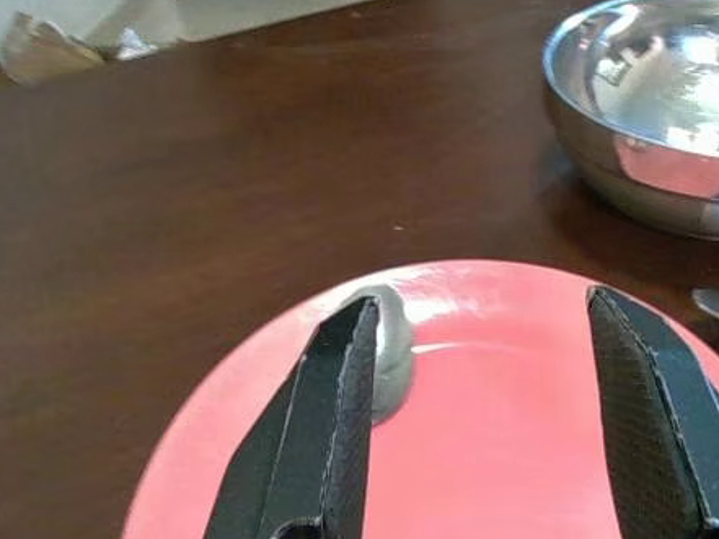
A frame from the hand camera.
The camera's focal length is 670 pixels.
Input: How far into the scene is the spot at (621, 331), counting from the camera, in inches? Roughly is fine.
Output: The camera is 4 in from the spot at (621, 331).
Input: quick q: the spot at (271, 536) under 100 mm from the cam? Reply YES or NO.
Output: YES
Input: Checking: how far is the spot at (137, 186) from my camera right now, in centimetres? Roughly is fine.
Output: I'd say 40 cm.
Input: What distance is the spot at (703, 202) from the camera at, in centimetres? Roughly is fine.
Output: Looks like 25 cm.
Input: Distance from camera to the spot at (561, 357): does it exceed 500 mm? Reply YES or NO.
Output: NO
